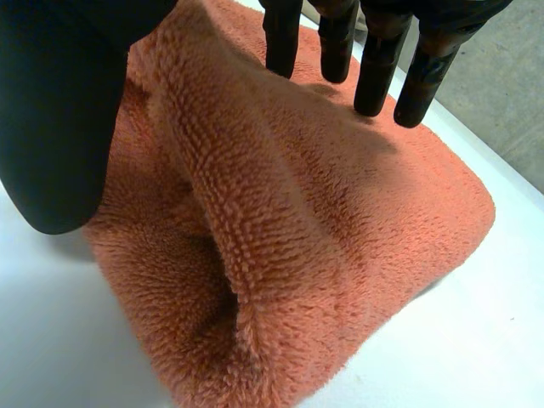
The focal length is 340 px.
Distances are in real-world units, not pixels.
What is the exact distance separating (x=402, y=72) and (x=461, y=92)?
132 millimetres

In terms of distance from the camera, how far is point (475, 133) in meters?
0.685

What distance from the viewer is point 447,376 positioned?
5.74 inches

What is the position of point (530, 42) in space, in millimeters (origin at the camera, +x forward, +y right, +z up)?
(614, 484, 295)

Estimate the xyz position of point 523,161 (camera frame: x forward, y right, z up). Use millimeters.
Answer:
(626, 480, 74)

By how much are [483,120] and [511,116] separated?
4.8 cm

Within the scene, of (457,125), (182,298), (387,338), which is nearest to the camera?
(182,298)

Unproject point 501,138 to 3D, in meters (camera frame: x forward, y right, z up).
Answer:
(0.653, 0.457, 0.124)

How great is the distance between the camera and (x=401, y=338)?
14.8 centimetres

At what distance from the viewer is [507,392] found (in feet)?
0.515

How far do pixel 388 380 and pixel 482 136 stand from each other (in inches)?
27.58

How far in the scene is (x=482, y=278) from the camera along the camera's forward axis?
22.6 centimetres

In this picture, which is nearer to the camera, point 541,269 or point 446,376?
point 446,376

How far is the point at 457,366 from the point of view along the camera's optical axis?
0.502 ft

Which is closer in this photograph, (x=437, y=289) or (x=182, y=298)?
(x=182, y=298)

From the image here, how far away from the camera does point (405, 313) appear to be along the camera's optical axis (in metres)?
0.161

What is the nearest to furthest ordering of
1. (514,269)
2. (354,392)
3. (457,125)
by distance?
(354,392), (514,269), (457,125)

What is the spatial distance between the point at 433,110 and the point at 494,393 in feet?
1.783

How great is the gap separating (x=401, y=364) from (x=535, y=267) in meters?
0.239

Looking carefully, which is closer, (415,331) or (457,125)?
(415,331)

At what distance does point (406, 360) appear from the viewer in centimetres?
14.0

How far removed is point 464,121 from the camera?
701 mm

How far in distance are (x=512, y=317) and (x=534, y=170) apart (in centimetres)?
54.4
